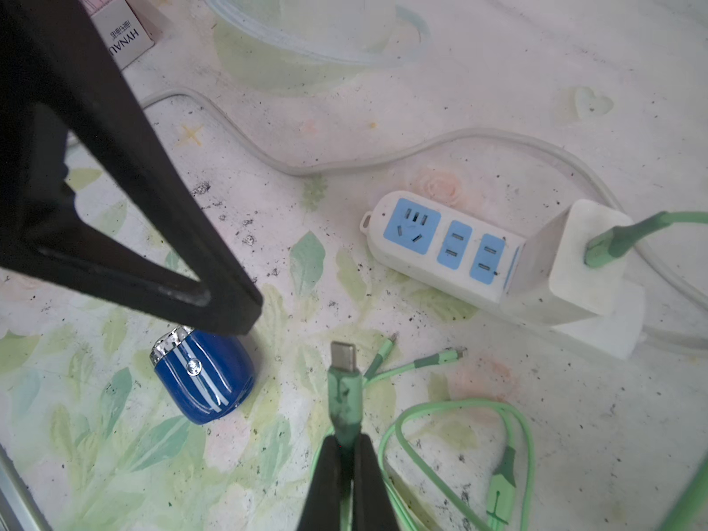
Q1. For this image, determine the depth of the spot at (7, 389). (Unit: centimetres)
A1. About 23.2 centimetres.

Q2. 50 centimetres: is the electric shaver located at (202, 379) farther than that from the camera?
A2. No.

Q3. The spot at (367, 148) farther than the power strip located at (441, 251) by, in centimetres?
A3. About 6.3 centimetres.

